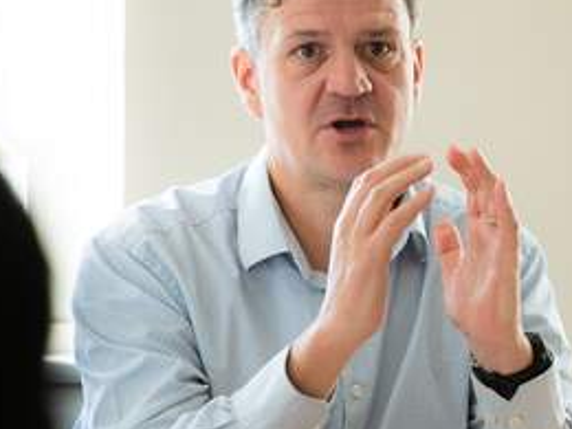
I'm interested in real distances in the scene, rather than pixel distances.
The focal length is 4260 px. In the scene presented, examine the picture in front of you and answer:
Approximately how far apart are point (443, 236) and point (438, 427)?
305 mm

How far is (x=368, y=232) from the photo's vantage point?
543cm

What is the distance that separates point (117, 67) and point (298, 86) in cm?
151

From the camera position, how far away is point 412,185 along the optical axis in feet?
18.8

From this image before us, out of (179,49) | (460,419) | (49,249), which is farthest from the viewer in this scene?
(179,49)

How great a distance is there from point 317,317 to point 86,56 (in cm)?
200

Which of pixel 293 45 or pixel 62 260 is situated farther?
pixel 62 260

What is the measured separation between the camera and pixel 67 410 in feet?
24.1

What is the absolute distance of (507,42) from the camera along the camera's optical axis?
7.33 m

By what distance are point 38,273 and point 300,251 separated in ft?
13.1

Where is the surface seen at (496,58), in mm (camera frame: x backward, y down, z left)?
(-7327, -269, -361)

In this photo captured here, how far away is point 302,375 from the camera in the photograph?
5.32m

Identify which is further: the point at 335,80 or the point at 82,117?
the point at 82,117

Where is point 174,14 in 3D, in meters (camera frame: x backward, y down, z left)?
(-7.25, -0.34, 0.19)

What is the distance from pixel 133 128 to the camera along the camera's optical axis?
7272 millimetres

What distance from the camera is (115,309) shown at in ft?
18.8

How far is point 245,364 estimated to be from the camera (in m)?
5.79

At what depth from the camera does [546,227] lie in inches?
291

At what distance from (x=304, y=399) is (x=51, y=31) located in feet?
7.45

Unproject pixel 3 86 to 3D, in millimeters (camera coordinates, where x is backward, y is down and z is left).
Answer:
(-7476, -223, 494)

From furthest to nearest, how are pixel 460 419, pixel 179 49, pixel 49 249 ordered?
pixel 179 49 → pixel 460 419 → pixel 49 249

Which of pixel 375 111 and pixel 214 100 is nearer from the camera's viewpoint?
pixel 375 111

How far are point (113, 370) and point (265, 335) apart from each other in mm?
290
